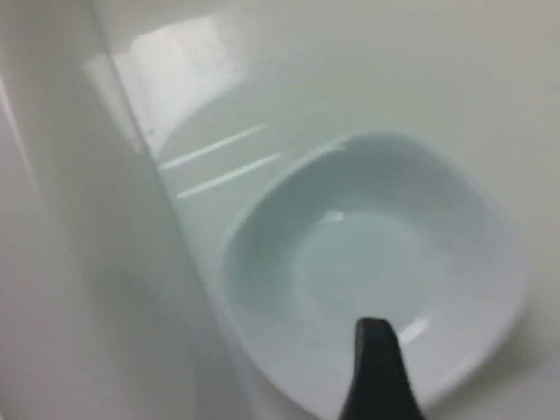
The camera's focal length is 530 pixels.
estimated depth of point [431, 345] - 10.5 inches.
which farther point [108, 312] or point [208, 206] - Point [208, 206].
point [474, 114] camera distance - 11.5 inches.
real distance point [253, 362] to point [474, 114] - 7.0 inches.
